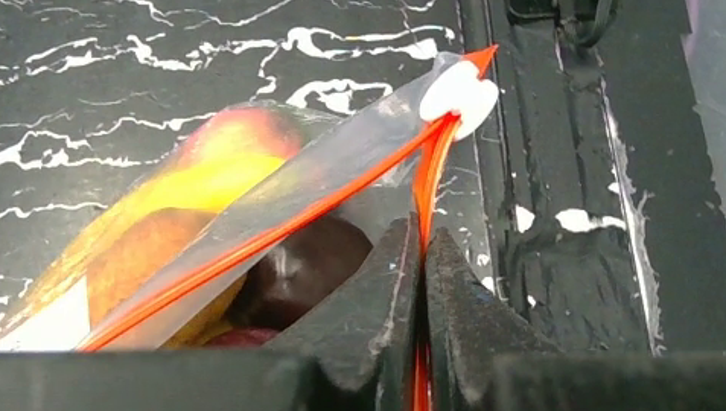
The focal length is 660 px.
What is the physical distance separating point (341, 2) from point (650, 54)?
195mm

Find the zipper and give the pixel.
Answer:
(300, 224)

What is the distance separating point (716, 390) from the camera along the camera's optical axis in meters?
0.032

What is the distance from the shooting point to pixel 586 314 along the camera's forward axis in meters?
0.344

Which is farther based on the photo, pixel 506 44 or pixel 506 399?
pixel 506 44

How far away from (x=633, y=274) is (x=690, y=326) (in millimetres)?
38

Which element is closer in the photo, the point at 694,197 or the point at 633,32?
the point at 694,197

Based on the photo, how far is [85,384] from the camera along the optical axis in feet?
0.118

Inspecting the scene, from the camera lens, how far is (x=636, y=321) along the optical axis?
0.340m

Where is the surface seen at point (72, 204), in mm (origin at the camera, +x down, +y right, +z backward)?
(-1, -162, -389)

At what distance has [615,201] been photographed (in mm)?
360

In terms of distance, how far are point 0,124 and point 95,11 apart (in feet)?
0.291

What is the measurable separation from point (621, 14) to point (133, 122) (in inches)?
12.02

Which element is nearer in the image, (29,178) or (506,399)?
(506,399)

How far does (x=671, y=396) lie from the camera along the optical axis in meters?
0.032

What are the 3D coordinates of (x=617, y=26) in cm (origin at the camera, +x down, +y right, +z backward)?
(-11.1, 15.8, -38.9)

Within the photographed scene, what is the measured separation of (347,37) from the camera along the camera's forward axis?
15.97 inches

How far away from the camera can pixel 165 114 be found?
1.313 ft
